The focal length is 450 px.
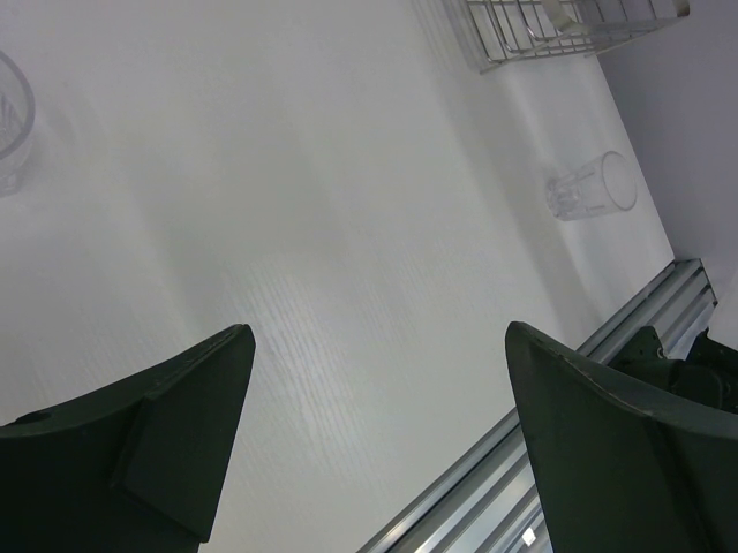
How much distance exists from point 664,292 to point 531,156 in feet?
0.980

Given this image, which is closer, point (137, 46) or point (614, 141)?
point (137, 46)

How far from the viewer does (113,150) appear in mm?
271

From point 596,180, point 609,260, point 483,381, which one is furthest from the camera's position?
point 609,260

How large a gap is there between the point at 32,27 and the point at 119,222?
122 mm

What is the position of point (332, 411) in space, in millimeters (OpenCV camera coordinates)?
(-30, 96, 321)

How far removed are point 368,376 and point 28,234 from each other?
231mm

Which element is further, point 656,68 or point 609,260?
point 656,68

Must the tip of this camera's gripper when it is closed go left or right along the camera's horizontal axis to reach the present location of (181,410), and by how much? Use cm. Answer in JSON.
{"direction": "left", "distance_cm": 4.3}

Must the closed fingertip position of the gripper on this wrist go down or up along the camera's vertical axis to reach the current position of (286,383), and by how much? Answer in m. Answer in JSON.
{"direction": "down", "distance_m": 0.053}

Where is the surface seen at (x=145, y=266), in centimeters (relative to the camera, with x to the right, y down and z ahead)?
(-13.9, -0.6, 27.1)

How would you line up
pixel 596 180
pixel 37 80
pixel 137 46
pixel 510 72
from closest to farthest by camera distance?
pixel 37 80 < pixel 137 46 < pixel 596 180 < pixel 510 72

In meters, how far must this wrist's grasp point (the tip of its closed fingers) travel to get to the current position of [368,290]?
0.205

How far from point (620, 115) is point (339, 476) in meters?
0.653

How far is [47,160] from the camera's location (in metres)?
0.252

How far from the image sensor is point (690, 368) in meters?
0.423

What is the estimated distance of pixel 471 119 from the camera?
17.90 inches

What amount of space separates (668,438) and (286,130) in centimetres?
32.4

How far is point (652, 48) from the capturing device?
0.615m

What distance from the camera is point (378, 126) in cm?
38.7

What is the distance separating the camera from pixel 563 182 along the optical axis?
1.606 ft

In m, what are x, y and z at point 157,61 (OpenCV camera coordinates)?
(-0.144, -0.143, 0.294)

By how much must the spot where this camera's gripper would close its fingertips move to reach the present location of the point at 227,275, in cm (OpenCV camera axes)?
(-9.8, -2.0, 14.8)

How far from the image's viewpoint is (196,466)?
4.14 inches

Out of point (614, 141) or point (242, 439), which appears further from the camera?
point (614, 141)

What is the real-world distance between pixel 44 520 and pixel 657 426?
89mm

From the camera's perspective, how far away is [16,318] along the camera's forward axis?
233mm
